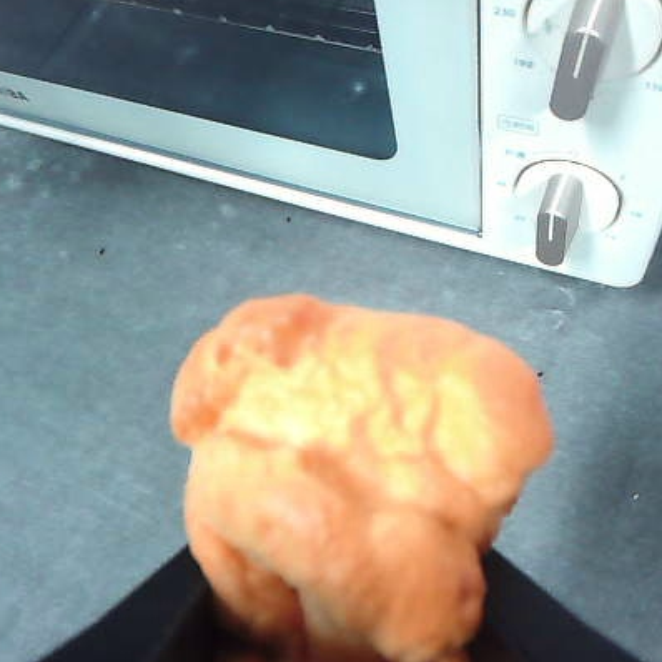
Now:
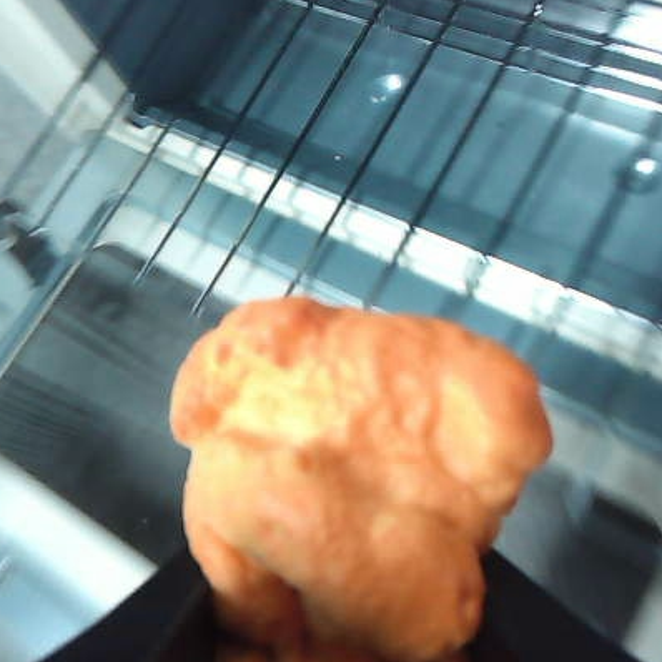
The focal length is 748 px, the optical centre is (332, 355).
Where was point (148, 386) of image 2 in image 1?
[18, 278]
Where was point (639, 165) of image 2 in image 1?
[357, 88]
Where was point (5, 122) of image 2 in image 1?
out of view
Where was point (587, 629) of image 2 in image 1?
on the gripper
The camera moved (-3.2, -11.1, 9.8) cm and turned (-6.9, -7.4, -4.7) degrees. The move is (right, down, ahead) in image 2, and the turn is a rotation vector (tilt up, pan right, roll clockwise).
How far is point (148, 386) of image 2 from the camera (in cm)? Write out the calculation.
Same point in image 1: (18, 278)
Lens distortion: small
Corrected for the turn = (18, 278) rotated by (6.9, 7.4, 4.7) degrees = (132, 170)
Disparity in y = 170 - 386 = -216 px
Pixels from centre = 170 - 355 = -185 px
Depth = (focal length * move down - pixels from centre * move ahead) / disparity = (748 * (-11.1) - (-185) * 9.8) / (-216) = (-8302.8 - (-1813)) / (-216) = -6489.8 / (-216) = 30.0 cm
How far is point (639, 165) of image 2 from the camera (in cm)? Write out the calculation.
Same point in image 1: (357, 88)
Lens distortion: small
Corrected for the turn = (357, 88) rotated by (6.9, 7.4, 4.7) degrees = (486, -16)
Disparity in y = -16 - 165 = -181 px
Pixels from centre = -16 - 355 = -371 px
Depth = (focal length * move down - pixels from centre * move ahead) / disparity = (748 * (-11.1) - (-371) * 9.8) / (-181) = (-8302.8 - (-3635.8)) / (-181) = -4667 / (-181) = 25.8 cm
